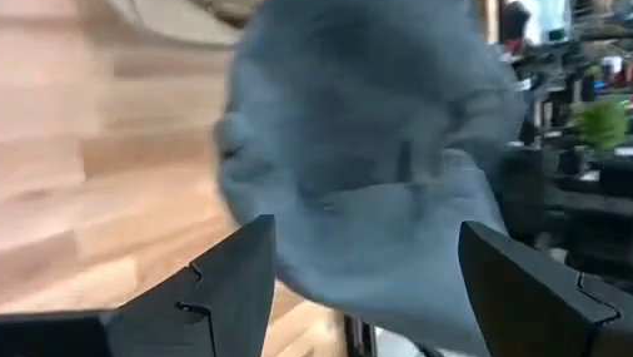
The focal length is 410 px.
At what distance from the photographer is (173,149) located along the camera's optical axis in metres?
0.475

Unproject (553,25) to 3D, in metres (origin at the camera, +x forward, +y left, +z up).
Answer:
(1.744, -1.081, 0.696)

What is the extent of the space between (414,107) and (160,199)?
331 mm

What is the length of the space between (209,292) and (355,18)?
17.9 centimetres

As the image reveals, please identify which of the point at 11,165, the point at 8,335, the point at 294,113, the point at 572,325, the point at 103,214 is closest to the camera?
the point at 8,335

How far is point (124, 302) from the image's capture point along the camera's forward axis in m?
0.438

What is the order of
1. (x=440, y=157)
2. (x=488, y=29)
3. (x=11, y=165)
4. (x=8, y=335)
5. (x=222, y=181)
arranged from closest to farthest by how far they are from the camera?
1. (x=8, y=335)
2. (x=222, y=181)
3. (x=440, y=157)
4. (x=11, y=165)
5. (x=488, y=29)

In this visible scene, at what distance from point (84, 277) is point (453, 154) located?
14.27 inches

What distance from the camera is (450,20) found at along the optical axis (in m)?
0.215

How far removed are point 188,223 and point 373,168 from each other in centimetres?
32.5

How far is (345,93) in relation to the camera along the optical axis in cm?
22.7

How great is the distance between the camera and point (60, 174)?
1.271 ft

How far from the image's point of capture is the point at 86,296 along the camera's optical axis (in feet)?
1.342

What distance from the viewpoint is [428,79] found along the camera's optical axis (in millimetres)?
232

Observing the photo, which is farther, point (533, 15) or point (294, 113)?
point (533, 15)

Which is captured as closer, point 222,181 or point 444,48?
point 222,181

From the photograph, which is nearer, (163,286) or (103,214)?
(163,286)

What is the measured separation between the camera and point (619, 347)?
53mm

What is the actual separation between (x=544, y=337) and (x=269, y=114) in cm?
16.4

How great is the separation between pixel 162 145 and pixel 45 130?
112 mm

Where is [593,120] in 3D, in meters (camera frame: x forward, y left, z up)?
(1.494, -1.085, 0.225)

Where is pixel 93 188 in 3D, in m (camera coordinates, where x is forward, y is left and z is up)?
(0.410, 0.216, -0.009)

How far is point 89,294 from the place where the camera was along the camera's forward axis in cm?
41.1
